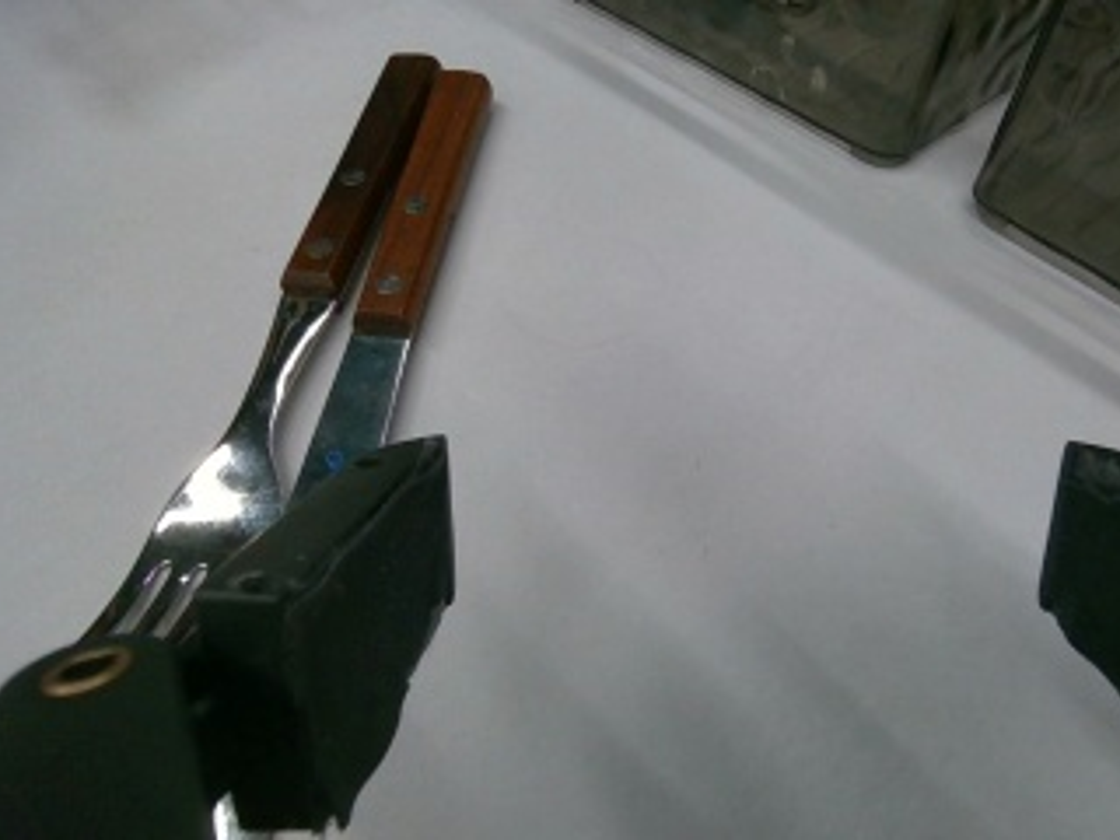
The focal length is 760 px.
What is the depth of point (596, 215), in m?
0.199
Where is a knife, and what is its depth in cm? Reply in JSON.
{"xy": [348, 432], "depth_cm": 15.0}
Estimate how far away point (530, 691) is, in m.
0.125
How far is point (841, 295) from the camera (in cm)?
18.4
